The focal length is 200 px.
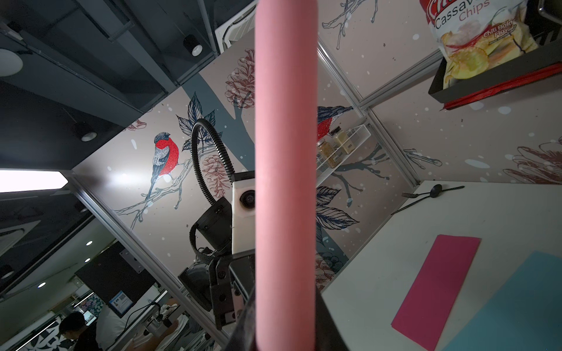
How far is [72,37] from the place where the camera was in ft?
7.192

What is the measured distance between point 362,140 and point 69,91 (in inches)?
119.35

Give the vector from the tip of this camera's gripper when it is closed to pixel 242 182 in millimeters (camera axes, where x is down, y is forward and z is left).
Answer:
(-42, 113, 46)

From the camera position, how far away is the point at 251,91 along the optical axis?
821 mm

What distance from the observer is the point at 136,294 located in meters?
0.807

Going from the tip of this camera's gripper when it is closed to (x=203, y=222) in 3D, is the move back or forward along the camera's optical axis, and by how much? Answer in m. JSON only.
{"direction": "forward", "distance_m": 0.201}

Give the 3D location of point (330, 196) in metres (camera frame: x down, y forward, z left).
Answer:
(0.095, 0.882, -0.214)

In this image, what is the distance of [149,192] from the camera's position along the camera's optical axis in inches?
29.60

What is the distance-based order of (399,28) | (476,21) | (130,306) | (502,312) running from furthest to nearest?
1. (130,306)
2. (399,28)
3. (502,312)
4. (476,21)

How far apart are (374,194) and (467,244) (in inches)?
15.76

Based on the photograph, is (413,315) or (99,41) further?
(99,41)

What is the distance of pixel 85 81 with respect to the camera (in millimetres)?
2193

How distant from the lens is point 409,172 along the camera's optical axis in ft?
2.977

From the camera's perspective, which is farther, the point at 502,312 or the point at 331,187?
the point at 331,187

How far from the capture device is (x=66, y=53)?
226.3 centimetres

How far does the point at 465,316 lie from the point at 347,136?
560mm

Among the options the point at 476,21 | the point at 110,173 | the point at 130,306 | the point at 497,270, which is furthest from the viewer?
the point at 130,306

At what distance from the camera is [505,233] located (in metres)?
0.484

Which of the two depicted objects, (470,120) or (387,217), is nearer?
(470,120)

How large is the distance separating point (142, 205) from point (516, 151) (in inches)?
47.67

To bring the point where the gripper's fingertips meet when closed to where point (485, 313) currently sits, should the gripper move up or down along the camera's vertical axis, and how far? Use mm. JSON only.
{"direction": "down", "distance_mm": 216}

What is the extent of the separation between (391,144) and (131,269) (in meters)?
1.231

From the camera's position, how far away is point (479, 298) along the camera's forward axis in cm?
42.6

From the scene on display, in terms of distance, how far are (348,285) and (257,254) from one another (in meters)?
0.775

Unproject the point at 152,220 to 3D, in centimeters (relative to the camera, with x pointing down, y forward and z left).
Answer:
(16.8, 75.2, 49.3)

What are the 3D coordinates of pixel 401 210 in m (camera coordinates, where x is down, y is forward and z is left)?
(0.144, 0.815, -0.494)

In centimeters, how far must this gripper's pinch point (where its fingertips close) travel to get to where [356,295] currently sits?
69.0
